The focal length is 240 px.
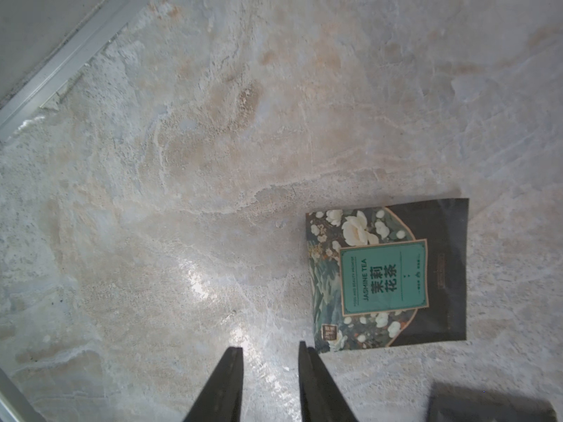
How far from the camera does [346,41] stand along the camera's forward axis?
0.434 feet

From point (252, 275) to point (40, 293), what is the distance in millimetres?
132

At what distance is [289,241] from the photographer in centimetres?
13.6

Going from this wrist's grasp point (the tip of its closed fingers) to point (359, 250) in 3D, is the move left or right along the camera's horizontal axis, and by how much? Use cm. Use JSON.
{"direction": "right", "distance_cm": 4.8}

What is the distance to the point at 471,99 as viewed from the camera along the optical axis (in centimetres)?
13.4

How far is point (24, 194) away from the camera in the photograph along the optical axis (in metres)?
0.135

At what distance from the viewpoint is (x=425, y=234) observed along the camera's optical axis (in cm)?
13.4

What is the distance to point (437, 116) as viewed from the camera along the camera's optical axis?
13.4cm

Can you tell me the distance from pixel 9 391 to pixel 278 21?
0.859 feet

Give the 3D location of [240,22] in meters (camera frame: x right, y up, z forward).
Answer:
(-0.023, 0.096, 0.132)

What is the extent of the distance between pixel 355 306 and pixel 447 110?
113 mm

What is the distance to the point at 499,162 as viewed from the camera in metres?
0.135

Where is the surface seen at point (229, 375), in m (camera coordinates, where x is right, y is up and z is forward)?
(-0.017, -0.049, 0.072)

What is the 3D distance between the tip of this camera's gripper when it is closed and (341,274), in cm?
6.1

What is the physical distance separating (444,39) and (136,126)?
173 millimetres

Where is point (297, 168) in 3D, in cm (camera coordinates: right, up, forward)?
(0.9, 2.2, 13.5)

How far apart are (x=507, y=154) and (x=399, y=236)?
2.79 inches

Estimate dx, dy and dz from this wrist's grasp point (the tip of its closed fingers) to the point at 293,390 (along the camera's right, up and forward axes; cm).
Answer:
(1.1, -4.8, 4.7)

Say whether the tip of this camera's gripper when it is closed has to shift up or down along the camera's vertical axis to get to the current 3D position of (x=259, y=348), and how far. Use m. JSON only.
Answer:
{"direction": "down", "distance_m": 0.023}

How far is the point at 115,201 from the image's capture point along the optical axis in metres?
0.135

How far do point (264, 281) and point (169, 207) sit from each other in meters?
0.069

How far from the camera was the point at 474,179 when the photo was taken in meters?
0.135
